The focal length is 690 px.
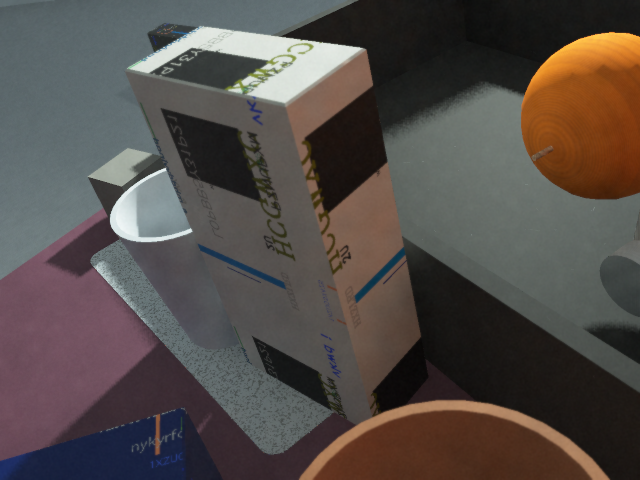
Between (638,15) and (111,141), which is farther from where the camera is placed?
(111,141)

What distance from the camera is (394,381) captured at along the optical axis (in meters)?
0.296

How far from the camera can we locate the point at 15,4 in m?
3.605

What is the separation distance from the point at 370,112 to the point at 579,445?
0.139 m

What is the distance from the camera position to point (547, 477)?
167 millimetres

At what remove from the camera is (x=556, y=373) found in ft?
0.774

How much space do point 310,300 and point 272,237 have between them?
29 millimetres

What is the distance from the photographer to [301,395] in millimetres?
328

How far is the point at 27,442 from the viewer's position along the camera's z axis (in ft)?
1.126

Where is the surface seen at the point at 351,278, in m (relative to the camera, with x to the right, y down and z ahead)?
(0.011, 0.014, 0.251)

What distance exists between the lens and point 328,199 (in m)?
0.229

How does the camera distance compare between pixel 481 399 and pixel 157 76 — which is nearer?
pixel 157 76

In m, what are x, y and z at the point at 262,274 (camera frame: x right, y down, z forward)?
(-0.023, 0.014, 0.279)

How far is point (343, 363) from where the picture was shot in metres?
0.278

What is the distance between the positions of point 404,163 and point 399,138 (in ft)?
0.109

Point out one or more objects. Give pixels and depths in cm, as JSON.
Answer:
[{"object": "box", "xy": [291, 209], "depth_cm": 23.5}]

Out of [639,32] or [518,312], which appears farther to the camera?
[639,32]

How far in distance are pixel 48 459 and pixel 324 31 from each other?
365 mm
